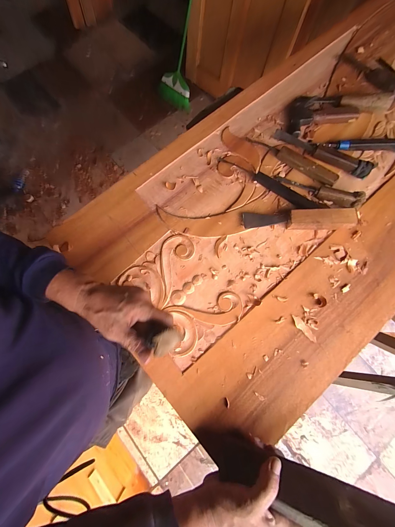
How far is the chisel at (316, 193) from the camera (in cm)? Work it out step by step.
Edges: (276, 180), (365, 195)
Real size ≈ 19.2 cm
Size in pixels = √((365 - 276)² + (195 - 180)²) = 90 px
Focal length ≈ 220 px
Distance = focal length × real size / size in pixels = 220 × 19.2 / 90 = 46.9 cm
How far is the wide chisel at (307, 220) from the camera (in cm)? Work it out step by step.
Edges: (241, 219), (358, 219)
Real size ≈ 23.8 cm
Size in pixels = 358 - 241 = 117 px
Distance = focal length × real size / size in pixels = 220 × 23.8 / 117 = 44.8 cm
